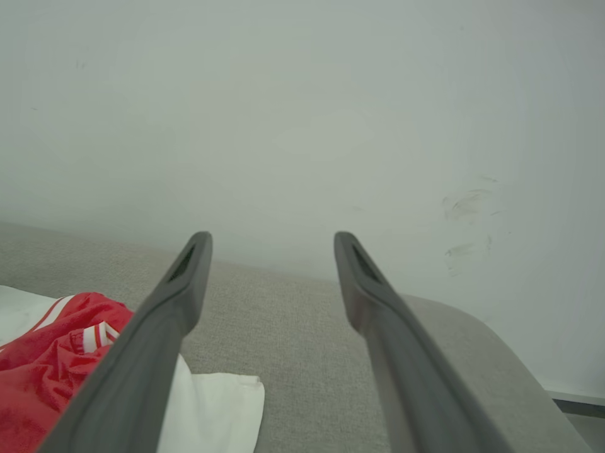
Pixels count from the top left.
Between the surface at (599, 131) and the surface at (84, 336), the one that lies farther from the camera is the surface at (599, 131).
Relative to the camera, the surface at (276, 307) sits at a depth of 37 cm.
The plain pale wall seen at (270, 125) lies at roughly 54 cm from the camera.
Compared with the surface at (410, 377), the surface at (292, 31) is farther from the lens by 43 cm.
Measured from the camera, the surface at (360, 184) is 58 cm away.
